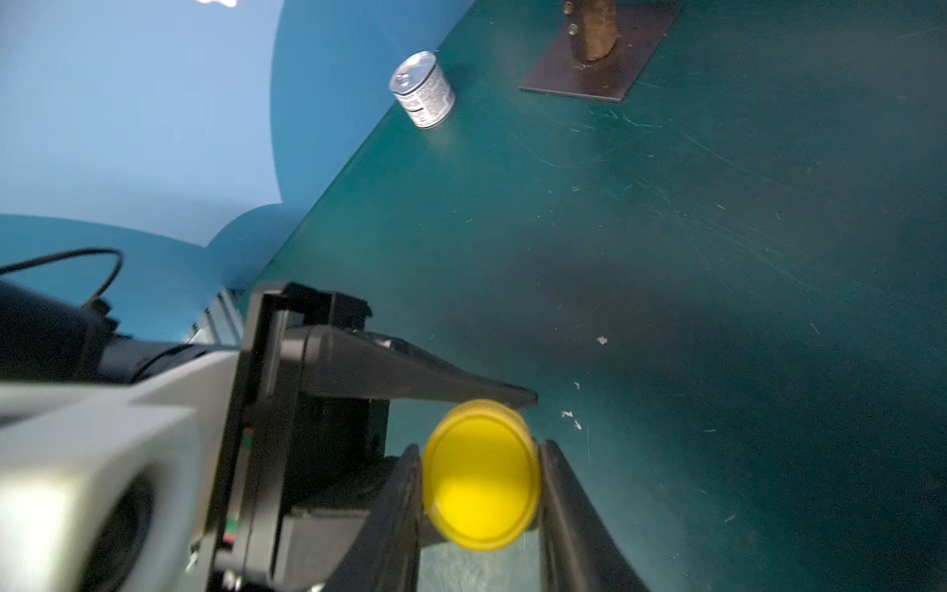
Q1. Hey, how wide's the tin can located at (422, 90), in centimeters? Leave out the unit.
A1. 7.1

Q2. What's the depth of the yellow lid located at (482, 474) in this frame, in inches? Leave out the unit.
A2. 3.4

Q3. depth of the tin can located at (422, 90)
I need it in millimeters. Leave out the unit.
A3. 456

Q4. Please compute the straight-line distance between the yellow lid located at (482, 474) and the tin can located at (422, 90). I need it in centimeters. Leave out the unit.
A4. 47.4

